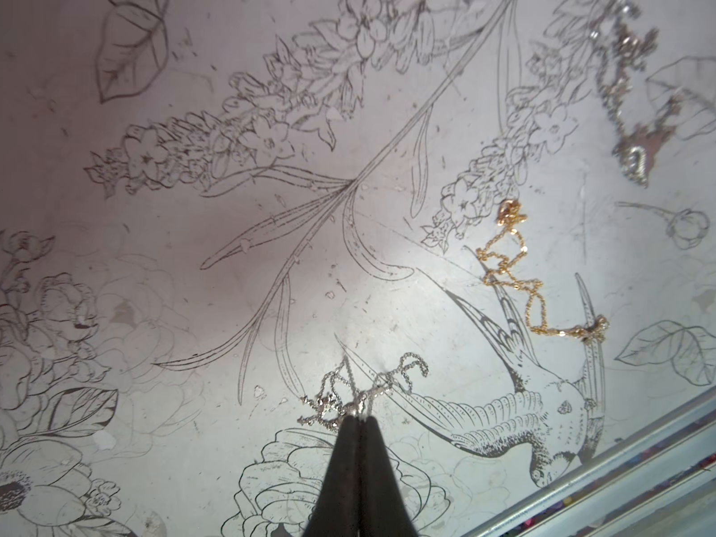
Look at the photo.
What's the z-distance of the spot at <306, 278> from the camera (cm)? -> ~15.1 cm.
What depth does the camera see the spot at <54, 161> at (cm)? -> ~13.1 cm.
Okay, the spot at <607, 74> versus the spot at <457, 424>: which one's closer to the camera? -> The spot at <607, 74>.
Say how far the spot at <252, 188> is from the spot at <306, 278>. Report lengths in cm. -> ~4.7 cm.
What is the true 3D distance from the spot at <457, 424> to the spot at <549, 245> (cm)? -> ~10.7 cm.
How do the spot at <632, 299> and the spot at <252, 188> compare, which is closer to the camera? -> The spot at <252, 188>.
